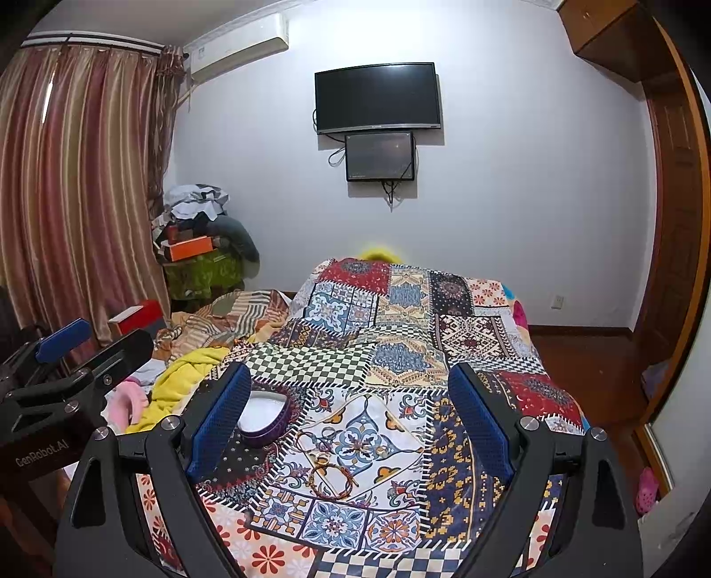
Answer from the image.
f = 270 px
Judging from the image, how far is point (x=468, y=106) from the yellow cloth at (x=178, y=377)? In mm, please. Say it as you would aloud. Answer: One thousand eight hundred eighteen millimetres.
Compute the depth of the yellow cloth at (x=178, y=377) in camera coordinates. In mm, please. Say it as you would aloud. Answer: Five hundred forty-nine millimetres.
Can you tell how far point (x=388, y=138) is from the camera? In mm, please. Say it as you would aloud. Answer: One thousand three hundred forty-seven millimetres.
Need depth of point (x=229, y=456) from the camera. In mm, please. Say it as you would aloud. Answer: Three hundred fifteen millimetres.
Calculate the distance from point (x=367, y=311) to point (x=229, y=456). In mm, please. Say it as you would aloud. Answer: Six hundred two millimetres.
What distance is there between point (x=388, y=138) and point (x=326, y=201)? In mm, please. Say it as you would aloud. Answer: Five hundred fifty millimetres.
Report the depth value at point (x=134, y=200). In mm, please. Say it as you would aloud. Answer: One thousand four hundred twenty-one millimetres.
Which is the far one, point (x=367, y=311) or point (x=468, y=106)? Answer: Point (x=468, y=106).
